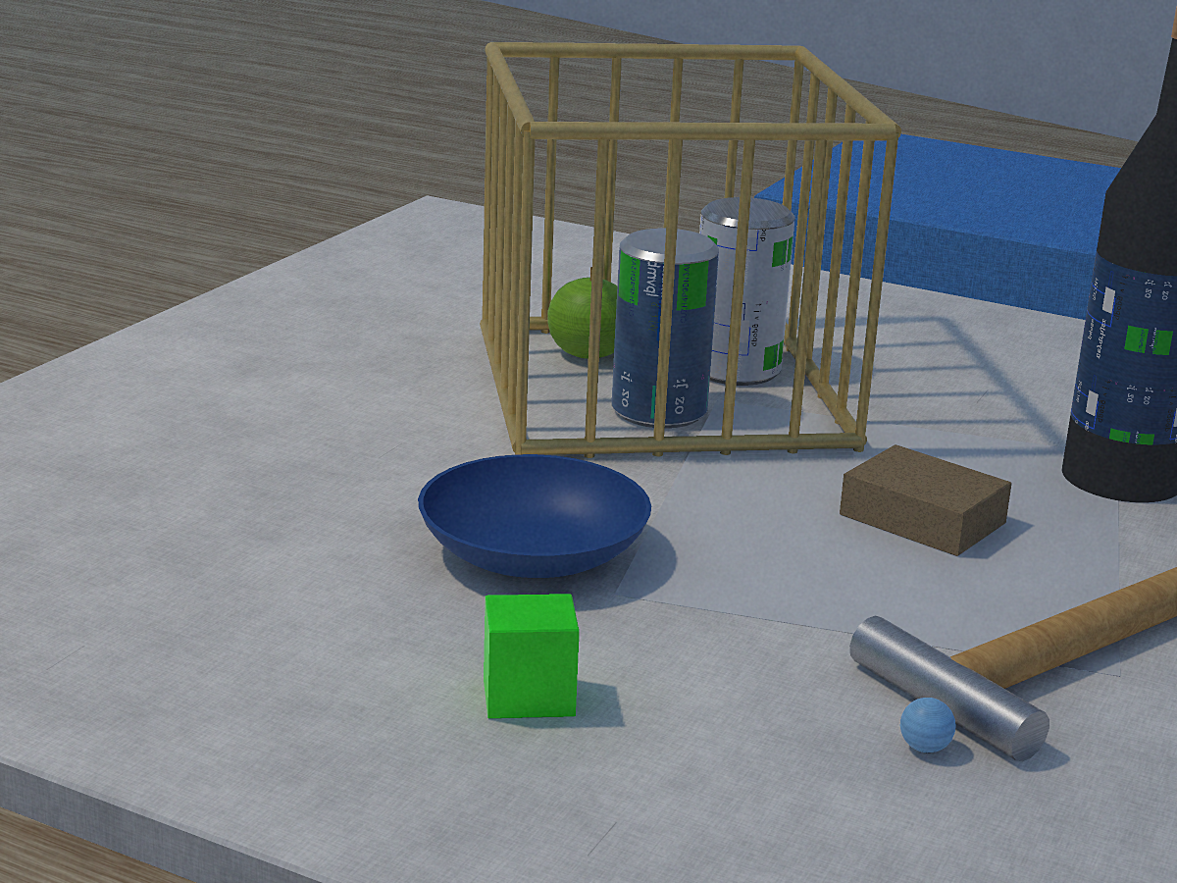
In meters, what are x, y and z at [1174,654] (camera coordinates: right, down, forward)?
(0.314, 0.114, 0.983)

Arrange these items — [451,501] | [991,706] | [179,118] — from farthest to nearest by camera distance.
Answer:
[179,118] > [451,501] > [991,706]

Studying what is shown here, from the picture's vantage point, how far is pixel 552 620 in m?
0.889

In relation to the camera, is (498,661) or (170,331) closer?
(498,661)

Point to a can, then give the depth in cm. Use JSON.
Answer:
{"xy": [757, 287], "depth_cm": 128.0}

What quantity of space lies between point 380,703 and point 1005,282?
2.006 m

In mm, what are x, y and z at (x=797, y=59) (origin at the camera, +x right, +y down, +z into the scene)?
(151, -276, 1327)

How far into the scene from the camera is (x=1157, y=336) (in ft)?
3.654

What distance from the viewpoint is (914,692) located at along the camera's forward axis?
919 mm

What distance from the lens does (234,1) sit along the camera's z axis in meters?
5.829

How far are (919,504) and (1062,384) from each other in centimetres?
31.0

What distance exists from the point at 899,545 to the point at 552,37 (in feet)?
15.123

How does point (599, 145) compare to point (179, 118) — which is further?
point (179, 118)

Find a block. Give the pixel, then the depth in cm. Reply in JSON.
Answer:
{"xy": [531, 655], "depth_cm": 88.5}

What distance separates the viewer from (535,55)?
1.307m

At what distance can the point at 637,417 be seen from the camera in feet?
4.046

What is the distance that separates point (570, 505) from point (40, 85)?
395.9cm

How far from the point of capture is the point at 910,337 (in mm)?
1422

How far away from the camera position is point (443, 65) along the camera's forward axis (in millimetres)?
5100
